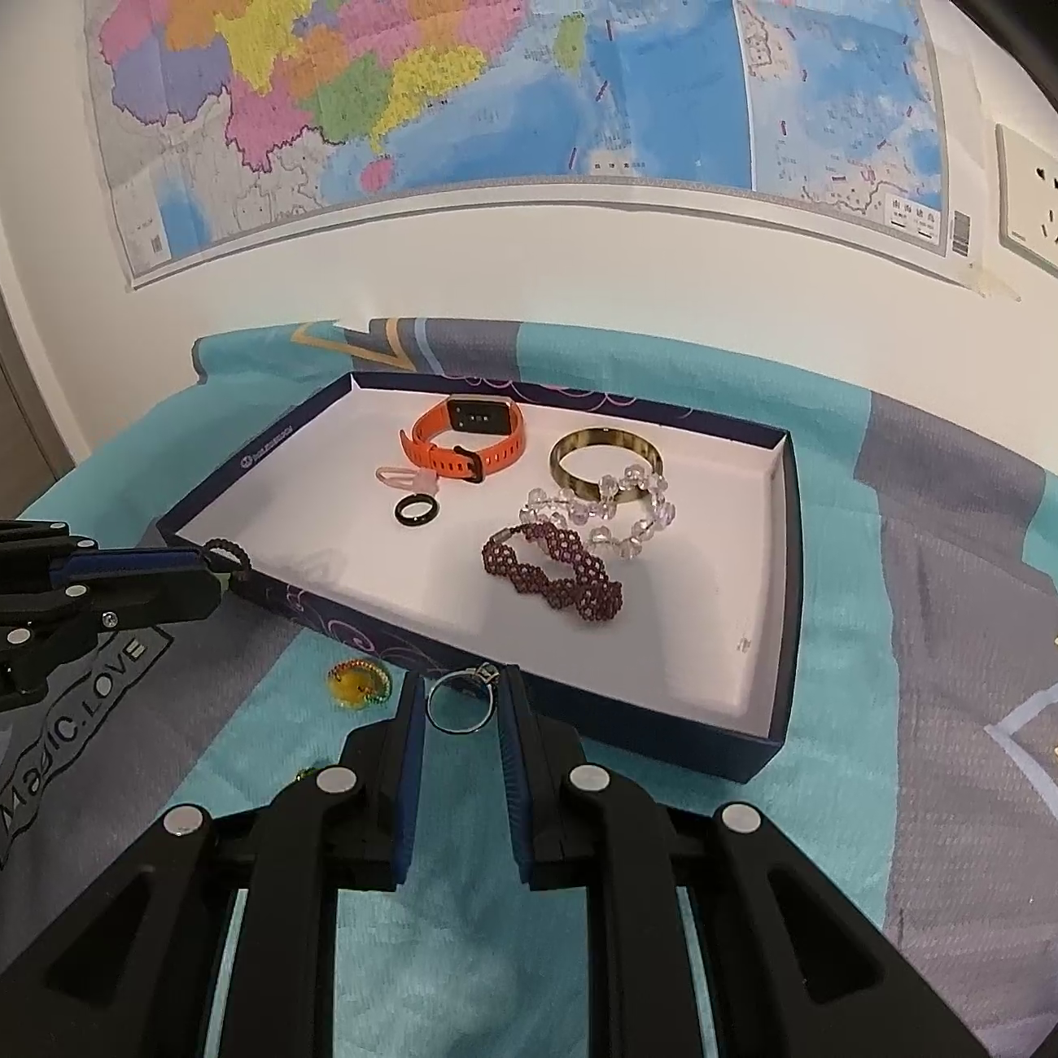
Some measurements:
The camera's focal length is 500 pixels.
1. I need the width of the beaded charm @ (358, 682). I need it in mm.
24
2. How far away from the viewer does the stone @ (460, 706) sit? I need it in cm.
17.6
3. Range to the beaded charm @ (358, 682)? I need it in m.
0.180
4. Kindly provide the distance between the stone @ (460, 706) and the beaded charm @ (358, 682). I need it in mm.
39
